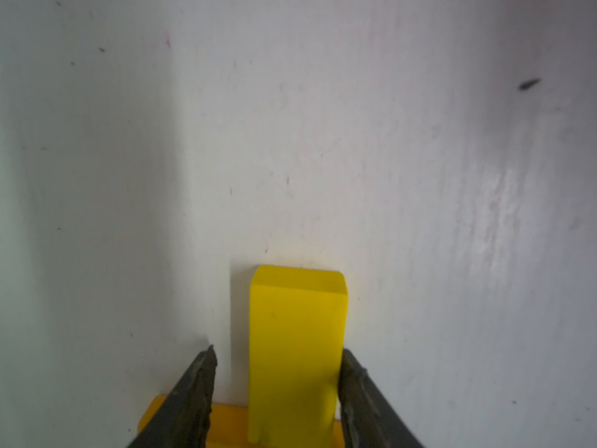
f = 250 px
d(the surface at (475, 73), the surface at (291, 322)):
8 centimeters
sensor-to-surface at (475, 73) distance:
7 centimeters
the surface at (429, 333) distance to camera:
9 centimeters
camera proximity the surface at (291, 322) vs the surface at (24, 316):
the surface at (291, 322)
